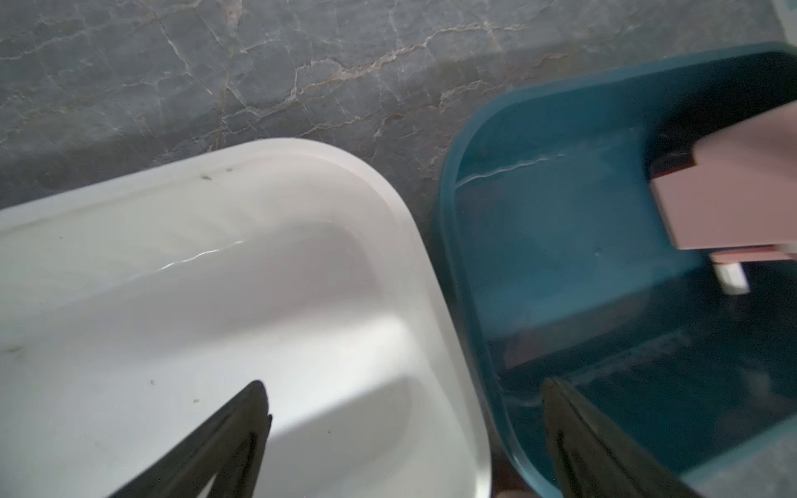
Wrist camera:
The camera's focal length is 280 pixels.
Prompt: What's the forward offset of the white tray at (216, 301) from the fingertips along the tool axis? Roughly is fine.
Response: About 2 inches

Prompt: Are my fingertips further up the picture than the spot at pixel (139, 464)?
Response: Yep

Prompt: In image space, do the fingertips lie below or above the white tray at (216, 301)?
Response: Below

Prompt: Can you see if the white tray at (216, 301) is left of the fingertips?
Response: Yep

